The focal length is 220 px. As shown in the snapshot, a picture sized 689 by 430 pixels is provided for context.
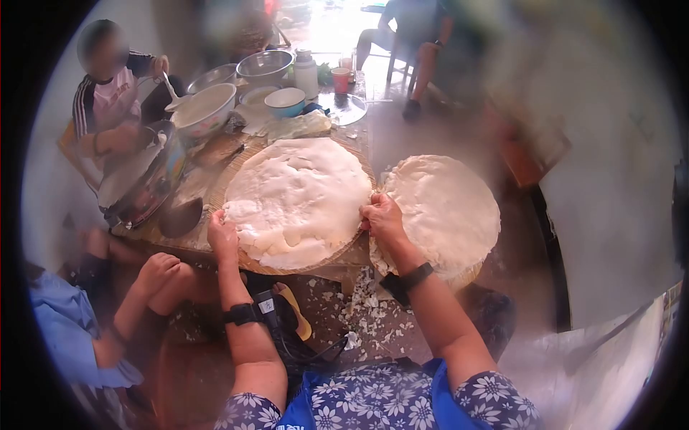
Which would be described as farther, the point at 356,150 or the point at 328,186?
the point at 356,150

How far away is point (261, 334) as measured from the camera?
0.314m

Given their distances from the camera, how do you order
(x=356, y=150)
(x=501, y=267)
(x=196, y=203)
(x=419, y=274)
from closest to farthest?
1. (x=419, y=274)
2. (x=196, y=203)
3. (x=356, y=150)
4. (x=501, y=267)

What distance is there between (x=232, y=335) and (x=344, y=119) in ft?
2.210

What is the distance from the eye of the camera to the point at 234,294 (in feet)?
1.068

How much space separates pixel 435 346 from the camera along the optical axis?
299mm

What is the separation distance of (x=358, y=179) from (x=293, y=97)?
0.389 m

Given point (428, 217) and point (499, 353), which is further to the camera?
point (428, 217)

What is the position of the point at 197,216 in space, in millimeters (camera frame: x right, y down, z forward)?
(-397, 6, 451)

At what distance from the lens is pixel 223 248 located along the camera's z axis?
344 mm

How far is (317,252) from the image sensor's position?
0.428 meters

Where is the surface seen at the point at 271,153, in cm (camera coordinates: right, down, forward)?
(-22.2, -16.1, 54.1)

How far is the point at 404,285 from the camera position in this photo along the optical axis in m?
0.370

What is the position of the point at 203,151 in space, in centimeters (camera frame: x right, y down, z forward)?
(-49.4, -20.2, 56.9)

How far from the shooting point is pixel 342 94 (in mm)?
775

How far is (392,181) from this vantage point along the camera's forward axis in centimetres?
59.4

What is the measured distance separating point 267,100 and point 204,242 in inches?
19.12

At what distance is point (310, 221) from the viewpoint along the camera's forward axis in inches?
17.77

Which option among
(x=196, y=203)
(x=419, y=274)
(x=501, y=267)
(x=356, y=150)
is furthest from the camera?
(x=501, y=267)

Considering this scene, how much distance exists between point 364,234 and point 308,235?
0.396 ft

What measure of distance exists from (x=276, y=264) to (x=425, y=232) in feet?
1.169

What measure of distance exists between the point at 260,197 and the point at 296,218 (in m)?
0.116
